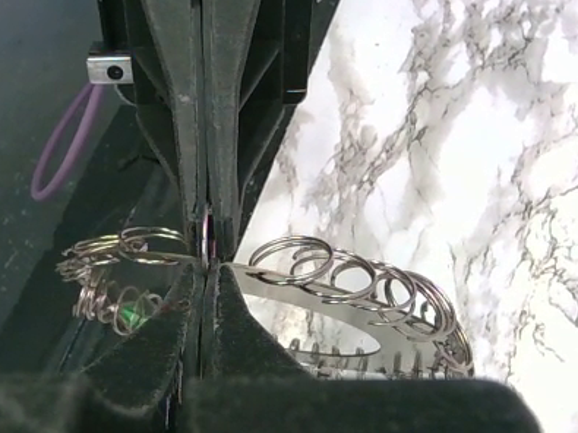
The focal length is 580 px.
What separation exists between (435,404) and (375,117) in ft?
1.405

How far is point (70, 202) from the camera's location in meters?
0.464

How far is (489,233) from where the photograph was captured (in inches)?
15.48

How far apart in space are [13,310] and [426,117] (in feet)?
1.146

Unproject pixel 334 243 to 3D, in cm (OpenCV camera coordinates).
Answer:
(3.1, 1.9, 41.0)

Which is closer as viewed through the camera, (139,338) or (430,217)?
(139,338)

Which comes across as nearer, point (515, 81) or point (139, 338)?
point (139, 338)

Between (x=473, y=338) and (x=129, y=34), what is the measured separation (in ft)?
0.925

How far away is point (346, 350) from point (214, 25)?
10.77 inches

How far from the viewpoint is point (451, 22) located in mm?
477

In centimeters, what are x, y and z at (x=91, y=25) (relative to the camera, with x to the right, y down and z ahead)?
(-19.8, -19.2, 55.5)

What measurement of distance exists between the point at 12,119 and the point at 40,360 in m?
0.242

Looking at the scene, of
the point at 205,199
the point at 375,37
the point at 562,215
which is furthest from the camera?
the point at 375,37

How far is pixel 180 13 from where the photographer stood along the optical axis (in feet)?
0.472

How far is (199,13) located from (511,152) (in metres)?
0.323

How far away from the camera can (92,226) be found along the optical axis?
1.476 ft

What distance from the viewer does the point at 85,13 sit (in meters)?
0.565

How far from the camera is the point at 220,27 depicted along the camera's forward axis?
14.5 cm

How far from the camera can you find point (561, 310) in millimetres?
364

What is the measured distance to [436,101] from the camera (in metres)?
0.446

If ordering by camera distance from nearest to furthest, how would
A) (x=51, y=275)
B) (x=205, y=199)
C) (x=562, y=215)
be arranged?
(x=205, y=199), (x=562, y=215), (x=51, y=275)

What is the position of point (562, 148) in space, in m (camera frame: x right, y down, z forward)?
(0.187, -0.047, 0.411)

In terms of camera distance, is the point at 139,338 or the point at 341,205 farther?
the point at 341,205
